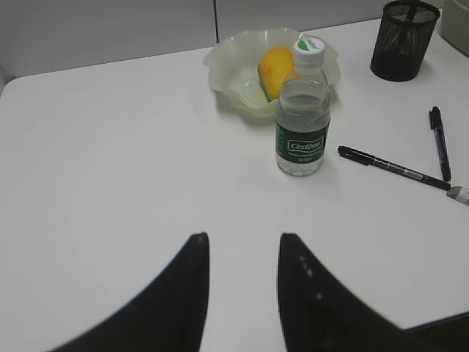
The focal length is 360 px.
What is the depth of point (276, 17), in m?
0.69
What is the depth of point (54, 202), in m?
0.46
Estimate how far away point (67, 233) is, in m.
0.42
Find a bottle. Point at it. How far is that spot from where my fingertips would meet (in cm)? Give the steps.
Where the fingertips would meet: at (241, 257), depth ≈ 12.0 cm
Bottle: at (303, 111), depth ≈ 38.9 cm
Ahead = object depth − fingertip depth = 38.9 − 12.0 = 26.9 cm
Right of the fingertips ≈ 7.2 cm
Down from the fingertips ≈ -8.7 cm
Straight-line distance = √(ahead² + right² + down²) = √(26.9² + 7.2² + (-8.7)²) = 29.2 cm
